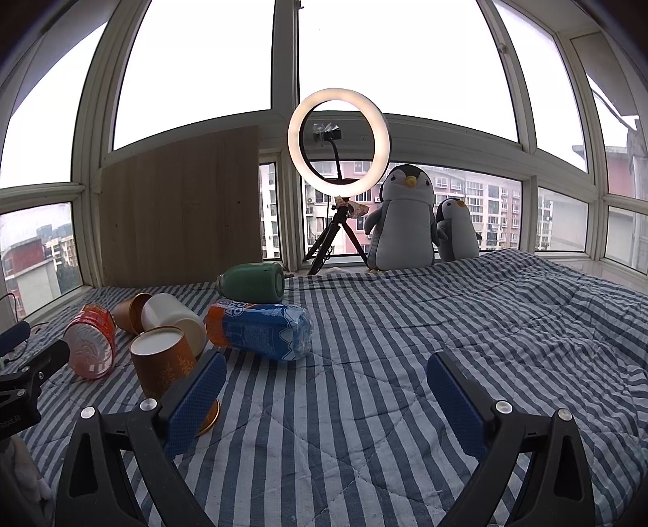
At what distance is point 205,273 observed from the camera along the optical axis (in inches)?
23.20

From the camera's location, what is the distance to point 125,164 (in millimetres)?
507

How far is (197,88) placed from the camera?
51.4cm

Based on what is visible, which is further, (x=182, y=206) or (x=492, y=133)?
(x=492, y=133)

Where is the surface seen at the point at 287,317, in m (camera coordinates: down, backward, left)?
(0.039, -0.266, 0.041)

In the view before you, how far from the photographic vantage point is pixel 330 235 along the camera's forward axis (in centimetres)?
58.4

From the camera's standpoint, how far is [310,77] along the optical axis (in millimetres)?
556

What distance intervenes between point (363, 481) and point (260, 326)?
0.19m

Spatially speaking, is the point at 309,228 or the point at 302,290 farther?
the point at 309,228

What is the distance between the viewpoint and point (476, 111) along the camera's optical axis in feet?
1.99

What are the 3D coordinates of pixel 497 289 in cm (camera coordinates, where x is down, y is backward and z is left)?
(1.8, -43.6, -36.2)

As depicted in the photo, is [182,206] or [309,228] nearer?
[182,206]

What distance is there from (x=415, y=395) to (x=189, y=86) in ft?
3.03

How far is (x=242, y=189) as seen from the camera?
1.835 ft

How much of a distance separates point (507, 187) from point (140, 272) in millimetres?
1256

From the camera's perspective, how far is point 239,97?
0.54m

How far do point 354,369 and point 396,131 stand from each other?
61.7cm
